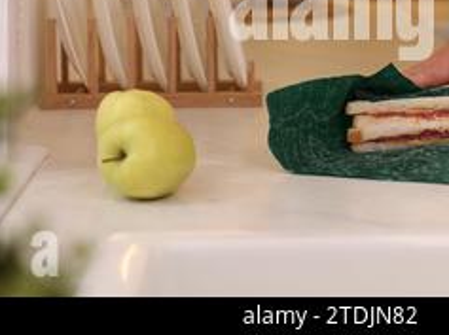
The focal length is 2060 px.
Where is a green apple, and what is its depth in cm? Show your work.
Position in the image: (146, 156)
Endpoints: (99, 158), (194, 156)
Apparent span = √((194 - 99)² + (158 - 156)²) = 95 px
Physical span ≈ 7.9 cm
Depth = focal length × physical span / apparent span = 2060 × 7.9 / 95 = 171.3 cm
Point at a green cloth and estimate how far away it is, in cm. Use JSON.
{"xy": [328, 127], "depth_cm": 189.8}
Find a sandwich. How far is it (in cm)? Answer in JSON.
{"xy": [417, 122], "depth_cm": 188.9}
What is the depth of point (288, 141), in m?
1.863
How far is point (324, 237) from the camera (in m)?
1.606
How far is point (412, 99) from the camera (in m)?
1.888
